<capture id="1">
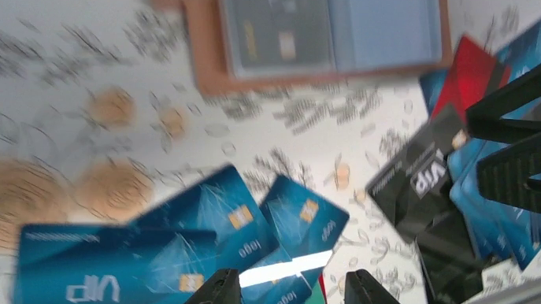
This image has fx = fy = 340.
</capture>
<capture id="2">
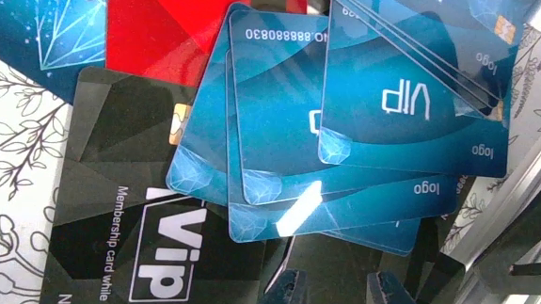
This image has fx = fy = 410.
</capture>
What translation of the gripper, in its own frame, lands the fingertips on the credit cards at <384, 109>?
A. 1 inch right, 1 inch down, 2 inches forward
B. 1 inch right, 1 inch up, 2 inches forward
B
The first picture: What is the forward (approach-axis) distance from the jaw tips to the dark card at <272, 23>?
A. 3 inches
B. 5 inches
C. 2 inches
B
